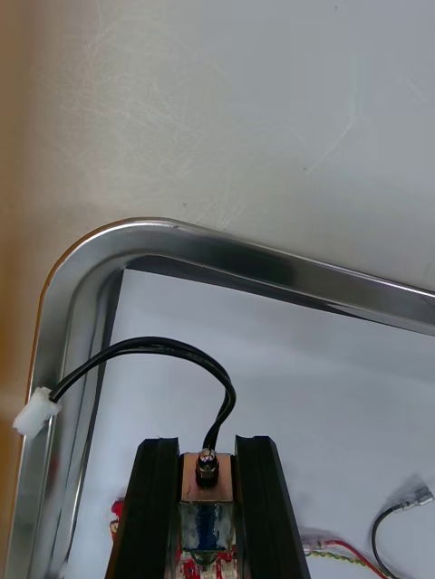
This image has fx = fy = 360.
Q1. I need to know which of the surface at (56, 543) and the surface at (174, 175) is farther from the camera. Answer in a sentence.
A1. The surface at (56, 543) is deeper.

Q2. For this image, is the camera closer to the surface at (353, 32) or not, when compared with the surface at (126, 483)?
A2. yep

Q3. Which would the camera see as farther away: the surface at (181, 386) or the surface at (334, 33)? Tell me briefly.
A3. Probably the surface at (181, 386).

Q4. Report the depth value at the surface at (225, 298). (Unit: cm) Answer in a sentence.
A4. It's about 15cm away.

